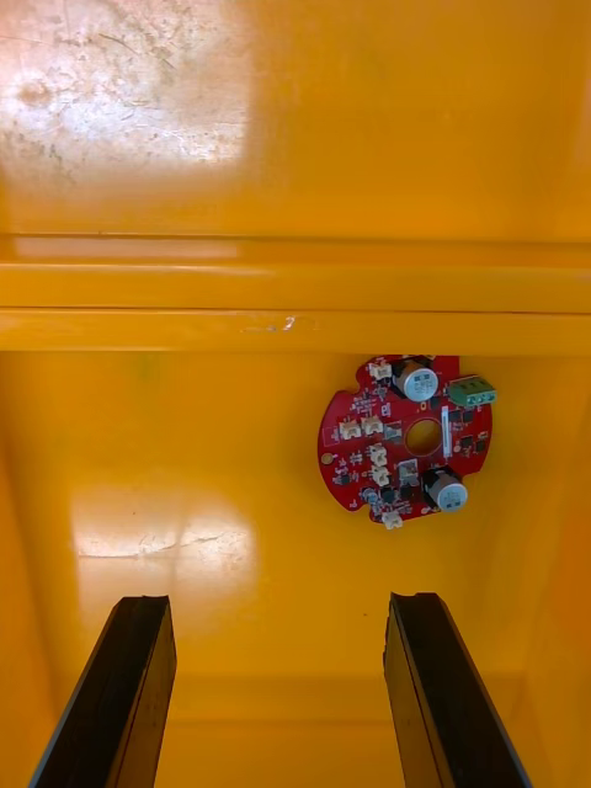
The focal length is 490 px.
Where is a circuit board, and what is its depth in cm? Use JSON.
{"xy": [362, 447], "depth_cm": 23.5}
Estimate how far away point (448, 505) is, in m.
0.235
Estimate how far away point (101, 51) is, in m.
0.191
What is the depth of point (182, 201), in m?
0.210
